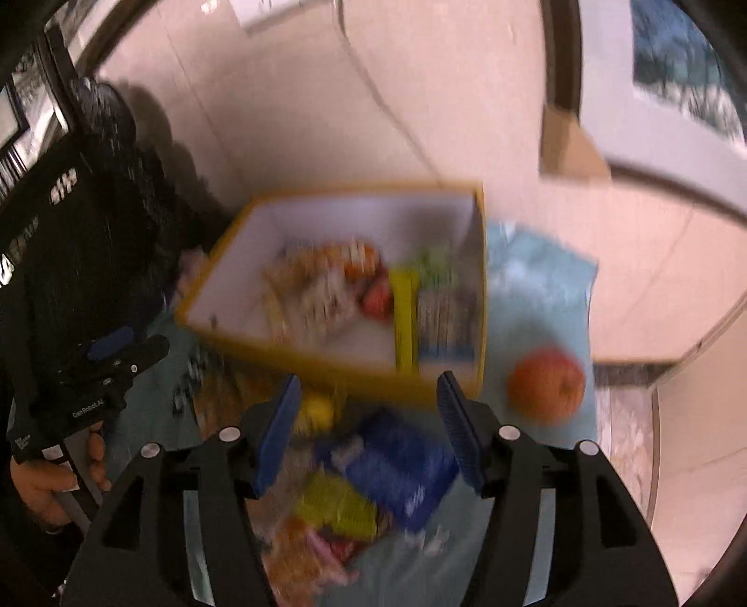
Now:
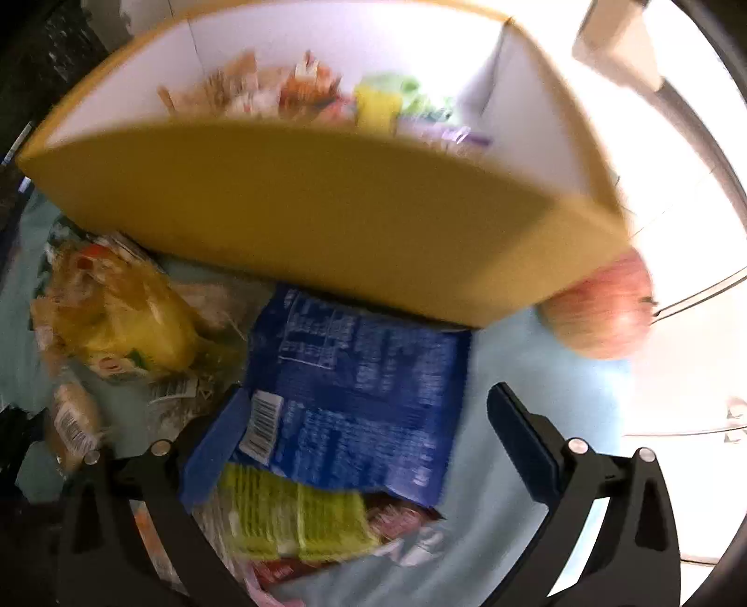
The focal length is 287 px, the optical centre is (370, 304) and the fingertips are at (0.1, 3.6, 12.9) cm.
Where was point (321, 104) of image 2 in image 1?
[370, 279]
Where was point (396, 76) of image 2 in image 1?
[416, 247]
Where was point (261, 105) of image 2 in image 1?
[334, 286]
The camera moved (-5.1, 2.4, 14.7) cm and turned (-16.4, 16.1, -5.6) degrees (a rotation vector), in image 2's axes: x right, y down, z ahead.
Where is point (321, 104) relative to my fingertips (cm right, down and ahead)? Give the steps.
In image 1: (370, 279)
Lens distortion: too large to triangulate
Estimated depth ≈ 18.1 cm
Right of the camera ≈ -3.8 cm
Down from the camera ≈ -15.6 cm
Offset = (right, down, depth) - fingertips = (-3.8, -15.6, 18.1) - (0.1, 3.6, 12.9) = (-3.9, -19.2, 5.2) cm
Would the fingertips close on that exact spot? no
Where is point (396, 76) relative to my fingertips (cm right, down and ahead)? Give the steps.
In image 1: (416, 247)
Lens distortion: too large to triangulate
Estimated depth ≈ 19.7 cm
Right of the camera ≈ 2.3 cm
Down from the camera ≈ -20.5 cm
Offset = (right, down, depth) - fingertips = (2.3, -20.5, 19.7) - (0.1, 3.6, 12.9) = (2.2, -24.1, 6.8) cm
Would the fingertips close on that exact spot? no
